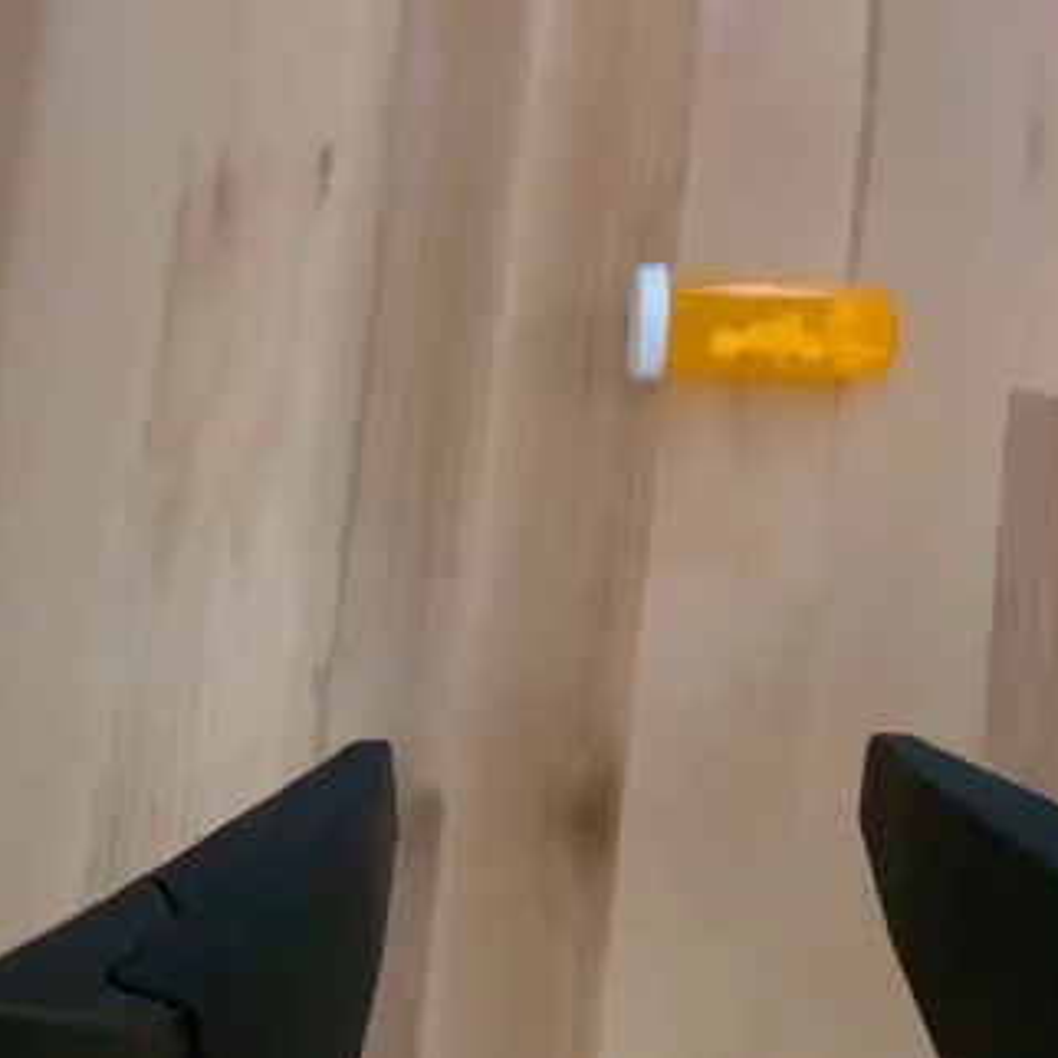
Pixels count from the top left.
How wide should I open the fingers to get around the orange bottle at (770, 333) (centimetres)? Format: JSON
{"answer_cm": 2.3}
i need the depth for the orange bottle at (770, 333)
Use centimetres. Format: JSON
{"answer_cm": 25.6}
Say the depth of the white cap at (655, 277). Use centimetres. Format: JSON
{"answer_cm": 25.5}
